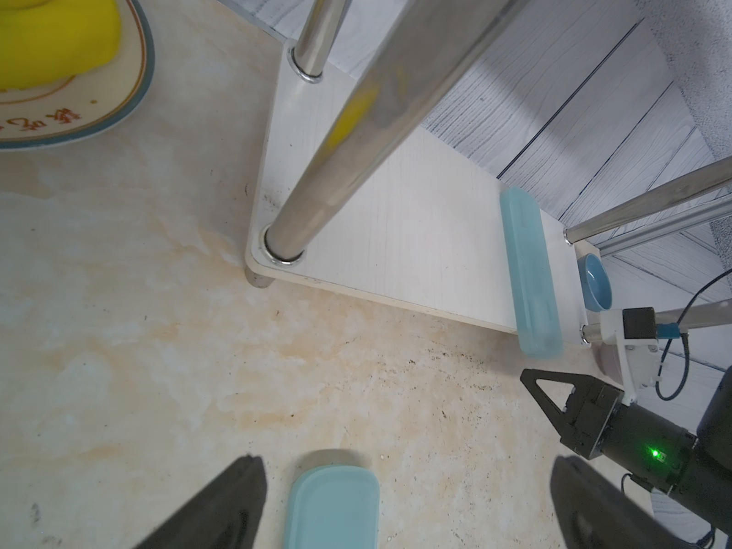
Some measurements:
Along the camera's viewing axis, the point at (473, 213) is 0.360 metres out.
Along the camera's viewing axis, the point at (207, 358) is 0.236 metres out.
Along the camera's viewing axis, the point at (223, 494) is 0.076 metres out.
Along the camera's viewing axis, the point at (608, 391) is 0.246 metres out.
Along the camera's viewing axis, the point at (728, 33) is 0.330 metres out.
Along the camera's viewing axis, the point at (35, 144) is 0.206 metres out.
